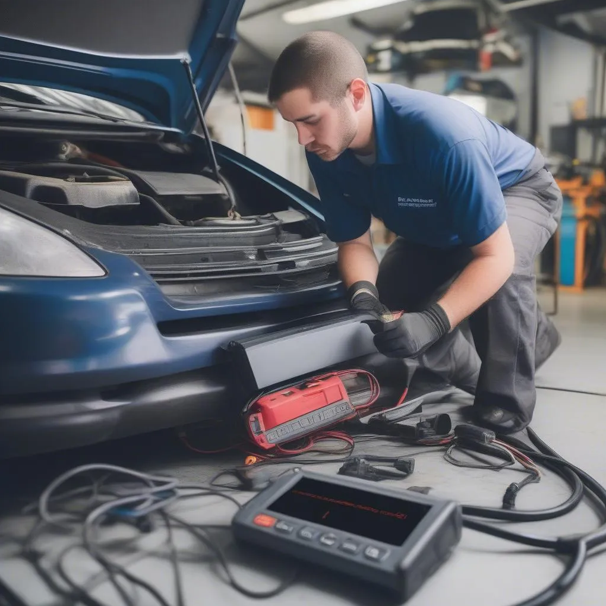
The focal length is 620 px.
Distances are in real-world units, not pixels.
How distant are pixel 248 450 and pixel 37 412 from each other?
0.53 m

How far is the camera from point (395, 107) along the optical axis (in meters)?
1.56

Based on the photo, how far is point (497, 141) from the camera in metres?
1.71

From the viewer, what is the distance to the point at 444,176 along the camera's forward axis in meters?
1.44

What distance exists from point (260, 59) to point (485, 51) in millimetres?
2666

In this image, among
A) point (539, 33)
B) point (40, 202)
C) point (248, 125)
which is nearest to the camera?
point (40, 202)

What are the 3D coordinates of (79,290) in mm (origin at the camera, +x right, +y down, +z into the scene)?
(-412, -22, 1144)

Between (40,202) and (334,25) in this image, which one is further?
(334,25)

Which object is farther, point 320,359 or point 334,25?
point 334,25

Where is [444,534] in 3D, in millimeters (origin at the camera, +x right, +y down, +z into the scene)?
(219, 358, 957)

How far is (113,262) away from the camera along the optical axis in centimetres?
123

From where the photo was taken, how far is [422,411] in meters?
1.82

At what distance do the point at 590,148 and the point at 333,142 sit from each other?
579 centimetres

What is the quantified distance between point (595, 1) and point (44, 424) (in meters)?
6.43

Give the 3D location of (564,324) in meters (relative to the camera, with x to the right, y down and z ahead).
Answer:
(1.36, 0.11, 3.24)

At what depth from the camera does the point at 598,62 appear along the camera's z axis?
655cm

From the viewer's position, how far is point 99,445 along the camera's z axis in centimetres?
154

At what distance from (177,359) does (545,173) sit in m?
1.28

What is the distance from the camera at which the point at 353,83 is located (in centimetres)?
146

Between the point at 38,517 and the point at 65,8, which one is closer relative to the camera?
the point at 38,517

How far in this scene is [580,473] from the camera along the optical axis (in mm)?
1285

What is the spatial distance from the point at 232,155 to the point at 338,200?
16.5 inches

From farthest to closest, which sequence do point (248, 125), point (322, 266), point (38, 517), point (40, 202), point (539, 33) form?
point (539, 33) > point (248, 125) > point (322, 266) > point (40, 202) > point (38, 517)
